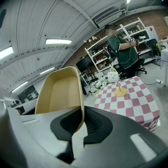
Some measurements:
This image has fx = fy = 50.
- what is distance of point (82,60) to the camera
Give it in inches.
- approx. 110.3in
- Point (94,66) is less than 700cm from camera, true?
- yep
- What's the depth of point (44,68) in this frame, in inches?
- approx. 120.0in
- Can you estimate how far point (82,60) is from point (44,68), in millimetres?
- approx. 2942mm
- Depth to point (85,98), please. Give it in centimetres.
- approx. 213.4cm
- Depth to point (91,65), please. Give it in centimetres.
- approx. 277.6cm
